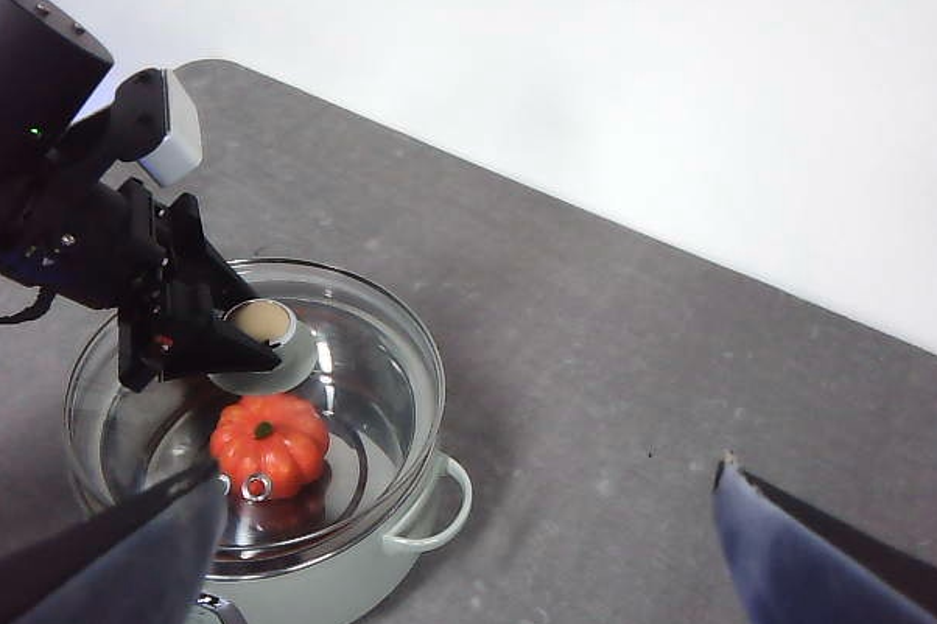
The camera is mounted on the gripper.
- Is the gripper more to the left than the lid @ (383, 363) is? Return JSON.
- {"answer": false}
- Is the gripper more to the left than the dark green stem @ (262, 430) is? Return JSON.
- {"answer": false}
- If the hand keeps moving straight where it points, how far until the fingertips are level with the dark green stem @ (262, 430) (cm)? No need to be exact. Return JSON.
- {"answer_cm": 31}
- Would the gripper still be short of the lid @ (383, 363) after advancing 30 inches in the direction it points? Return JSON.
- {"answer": false}
